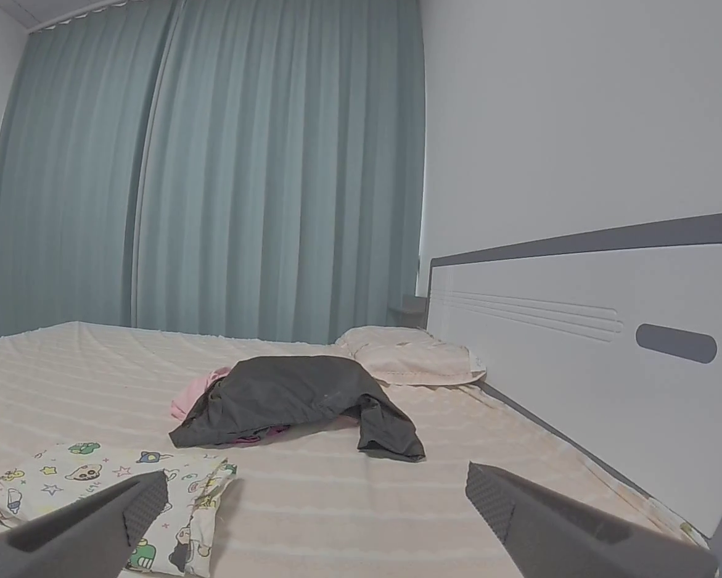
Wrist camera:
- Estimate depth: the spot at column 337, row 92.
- Roughly 1.825 metres from the viewpoint.
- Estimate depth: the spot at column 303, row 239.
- Roughly 1.811 metres from the viewpoint.
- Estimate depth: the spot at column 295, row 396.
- Roughly 0.634 metres from the viewpoint.
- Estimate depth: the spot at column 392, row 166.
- Roughly 1.911 metres from the viewpoint.
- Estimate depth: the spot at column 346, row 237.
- Roughly 1.871 metres from the viewpoint.
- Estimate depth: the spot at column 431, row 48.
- Roughly 1.775 metres from the viewpoint.
